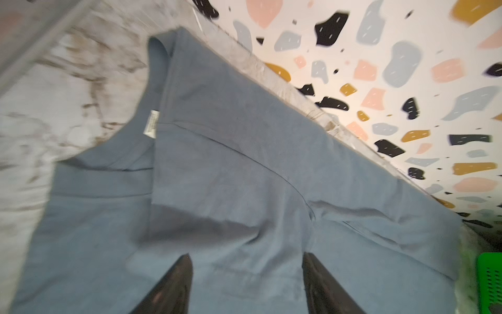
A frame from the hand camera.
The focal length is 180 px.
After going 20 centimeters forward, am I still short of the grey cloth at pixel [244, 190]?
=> no
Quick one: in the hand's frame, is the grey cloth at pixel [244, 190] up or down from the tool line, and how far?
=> down: 3.9 centimeters
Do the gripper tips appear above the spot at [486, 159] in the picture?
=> no
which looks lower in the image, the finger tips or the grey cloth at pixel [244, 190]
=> the finger tips
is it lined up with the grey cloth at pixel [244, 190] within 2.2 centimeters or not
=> no
